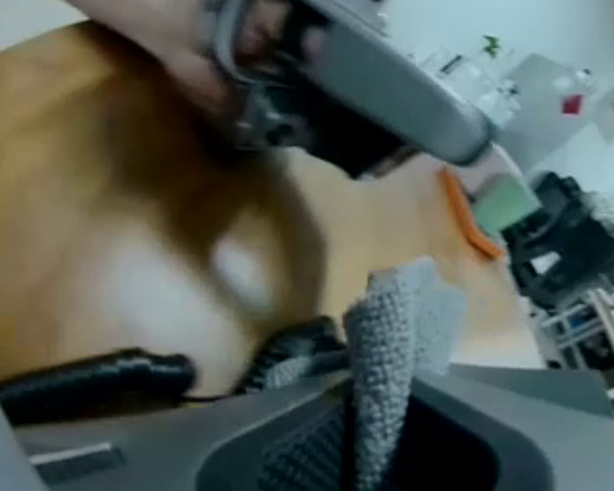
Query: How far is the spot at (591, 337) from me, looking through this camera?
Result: Around 216.7 centimeters.
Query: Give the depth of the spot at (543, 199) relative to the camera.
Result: Around 205.2 centimeters.
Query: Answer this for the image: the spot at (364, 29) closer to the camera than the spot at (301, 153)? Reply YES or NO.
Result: YES.
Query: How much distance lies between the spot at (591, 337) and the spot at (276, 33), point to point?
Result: Around 388.0 centimeters.
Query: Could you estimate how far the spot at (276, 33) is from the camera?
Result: Around 12.3 centimeters.
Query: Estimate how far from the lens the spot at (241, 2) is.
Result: Around 11.8 centimeters.
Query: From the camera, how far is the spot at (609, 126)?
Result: Around 160.1 centimeters.
